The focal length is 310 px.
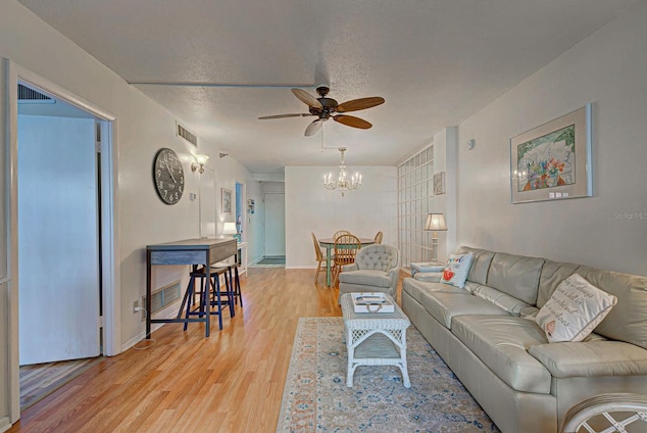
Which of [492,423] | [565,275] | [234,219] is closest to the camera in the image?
[492,423]

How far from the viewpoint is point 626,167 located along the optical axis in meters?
1.98

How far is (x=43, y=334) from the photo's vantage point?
8.59 feet

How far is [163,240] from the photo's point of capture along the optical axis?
3577mm

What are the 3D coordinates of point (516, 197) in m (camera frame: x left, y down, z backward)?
(-1.94, -0.19, -3.08)

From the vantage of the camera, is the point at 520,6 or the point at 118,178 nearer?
the point at 520,6

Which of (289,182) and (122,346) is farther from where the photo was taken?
(289,182)

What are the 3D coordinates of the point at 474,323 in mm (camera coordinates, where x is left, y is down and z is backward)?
(-1062, 752, -2171)

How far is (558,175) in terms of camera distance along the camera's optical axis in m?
2.53

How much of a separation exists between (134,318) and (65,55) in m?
2.31

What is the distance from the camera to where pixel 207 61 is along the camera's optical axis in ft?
8.25

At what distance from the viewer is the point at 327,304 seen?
4336 mm

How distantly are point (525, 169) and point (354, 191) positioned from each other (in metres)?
4.85

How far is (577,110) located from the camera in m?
2.32

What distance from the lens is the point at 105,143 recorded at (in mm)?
2732

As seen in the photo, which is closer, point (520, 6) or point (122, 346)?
point (520, 6)

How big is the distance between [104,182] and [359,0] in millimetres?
2531

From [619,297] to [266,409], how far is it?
7.23 feet

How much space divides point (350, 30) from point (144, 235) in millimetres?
2750

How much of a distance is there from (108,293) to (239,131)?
2.70 meters

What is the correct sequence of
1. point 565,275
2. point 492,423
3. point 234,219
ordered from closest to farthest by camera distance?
point 492,423 → point 565,275 → point 234,219

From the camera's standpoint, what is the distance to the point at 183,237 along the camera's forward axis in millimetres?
4094

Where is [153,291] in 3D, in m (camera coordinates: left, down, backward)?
(1.85, 0.82, -3.34)
